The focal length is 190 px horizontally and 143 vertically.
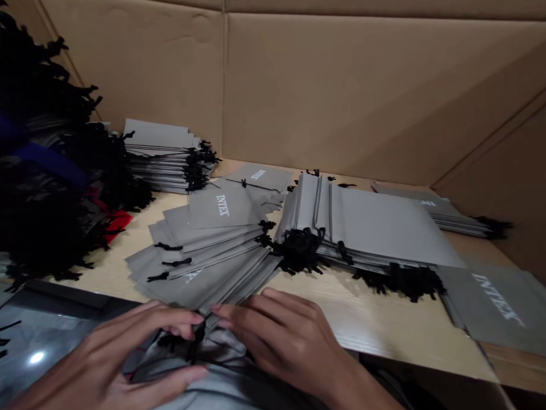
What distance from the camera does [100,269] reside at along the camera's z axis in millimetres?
258

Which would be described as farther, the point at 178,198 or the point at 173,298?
the point at 178,198

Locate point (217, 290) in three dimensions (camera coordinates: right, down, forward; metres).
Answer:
(-0.076, 0.153, 0.242)

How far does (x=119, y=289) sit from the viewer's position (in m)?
0.24

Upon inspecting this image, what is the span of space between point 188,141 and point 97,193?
337 millimetres

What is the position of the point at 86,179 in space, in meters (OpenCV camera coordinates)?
(-0.296, -0.055, 0.251)

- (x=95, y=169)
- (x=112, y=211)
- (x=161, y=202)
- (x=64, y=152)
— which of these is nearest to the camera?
(x=64, y=152)

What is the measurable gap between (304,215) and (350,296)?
0.19m

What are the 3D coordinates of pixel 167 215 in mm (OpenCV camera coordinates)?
(-235, 31, 384)

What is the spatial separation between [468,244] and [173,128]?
0.81 metres

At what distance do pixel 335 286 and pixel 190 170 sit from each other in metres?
0.43

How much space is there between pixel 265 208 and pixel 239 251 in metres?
0.17

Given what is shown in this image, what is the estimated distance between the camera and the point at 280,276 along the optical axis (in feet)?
1.05

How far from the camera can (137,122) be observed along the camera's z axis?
0.47m

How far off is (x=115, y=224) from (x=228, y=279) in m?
0.28

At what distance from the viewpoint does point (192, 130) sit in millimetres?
596

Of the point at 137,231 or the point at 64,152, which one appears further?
the point at 137,231

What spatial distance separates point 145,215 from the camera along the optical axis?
1.213ft

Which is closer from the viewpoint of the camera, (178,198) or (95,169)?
(95,169)

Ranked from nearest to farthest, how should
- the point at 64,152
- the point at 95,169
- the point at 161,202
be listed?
the point at 64,152, the point at 95,169, the point at 161,202

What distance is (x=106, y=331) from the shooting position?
0.14m

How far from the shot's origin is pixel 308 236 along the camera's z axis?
0.893ft

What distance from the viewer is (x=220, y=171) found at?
577 mm
